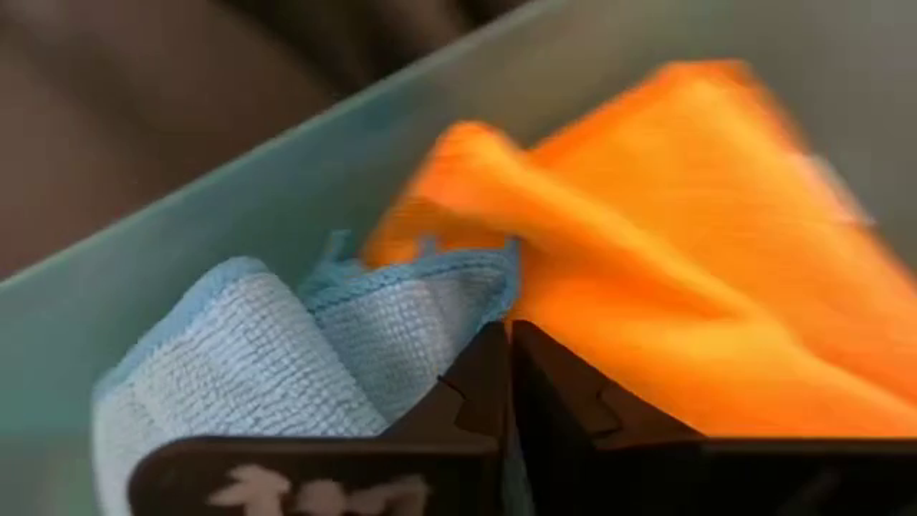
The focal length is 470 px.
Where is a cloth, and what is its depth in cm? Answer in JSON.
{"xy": [252, 366], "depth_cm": 9.2}
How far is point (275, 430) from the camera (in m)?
0.09
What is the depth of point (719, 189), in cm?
11.4
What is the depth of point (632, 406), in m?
0.07
